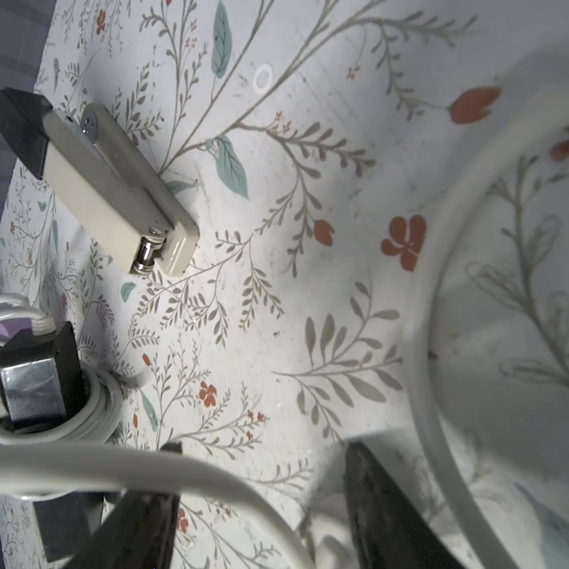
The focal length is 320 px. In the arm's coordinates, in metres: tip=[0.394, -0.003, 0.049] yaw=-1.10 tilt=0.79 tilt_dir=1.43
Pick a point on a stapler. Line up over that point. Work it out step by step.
Stapler: at (80, 155)
Where the gripper would land: (269, 461)
Offset right in the image ~ -0.129 m
Offset up in the image ~ 0.110 m
Image right, in the arm's axes = (cos(yaw), sin(yaw)) = (cos(-1.10), sin(-1.10)) = (0.454, -0.891)
Image up, in the arm's axes = (-sin(yaw), cos(yaw)) = (0.891, 0.454)
Move = offset right * image right + offset up * image up = -0.129 * (0.454, -0.891) + 0.110 * (0.891, 0.454) = (0.039, 0.165) m
Target = tip + move = (0.394, -0.003) + (0.039, 0.165) = (0.433, 0.162) m
Distance to move = sqrt(0.039**2 + 0.165**2) = 0.170 m
Lined up before moving (within 0.02 m)? 0.170 >= 0.02, so no
